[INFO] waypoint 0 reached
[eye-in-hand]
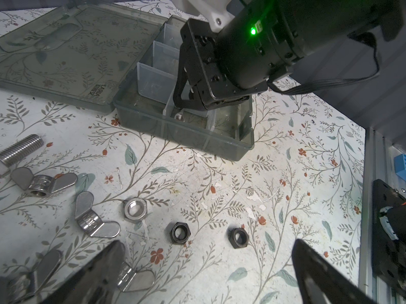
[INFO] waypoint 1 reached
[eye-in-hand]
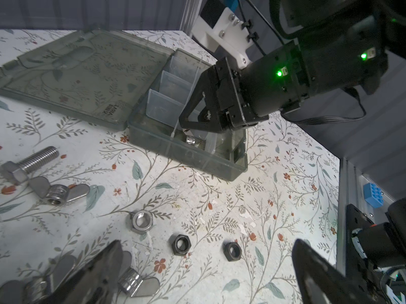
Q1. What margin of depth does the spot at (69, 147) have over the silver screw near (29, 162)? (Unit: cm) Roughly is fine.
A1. 4 centimetres

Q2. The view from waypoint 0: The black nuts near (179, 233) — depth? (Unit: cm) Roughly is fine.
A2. 20 centimetres

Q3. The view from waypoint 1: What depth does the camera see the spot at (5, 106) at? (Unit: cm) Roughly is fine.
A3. 24 centimetres

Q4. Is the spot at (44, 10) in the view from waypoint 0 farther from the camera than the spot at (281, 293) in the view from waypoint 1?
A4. yes

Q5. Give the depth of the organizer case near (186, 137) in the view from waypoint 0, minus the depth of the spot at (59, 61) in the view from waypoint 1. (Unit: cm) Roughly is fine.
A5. -8 centimetres

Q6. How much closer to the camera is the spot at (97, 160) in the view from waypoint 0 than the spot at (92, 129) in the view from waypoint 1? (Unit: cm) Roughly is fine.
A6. 5 centimetres

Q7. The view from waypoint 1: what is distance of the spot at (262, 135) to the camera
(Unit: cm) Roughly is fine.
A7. 45 centimetres

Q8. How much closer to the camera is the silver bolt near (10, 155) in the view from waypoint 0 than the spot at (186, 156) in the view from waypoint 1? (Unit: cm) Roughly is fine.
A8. 9 centimetres

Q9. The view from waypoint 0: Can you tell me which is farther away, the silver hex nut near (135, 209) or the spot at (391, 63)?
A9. the spot at (391, 63)

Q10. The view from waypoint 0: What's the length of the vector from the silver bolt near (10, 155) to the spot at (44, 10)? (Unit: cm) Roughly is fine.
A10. 33 centimetres

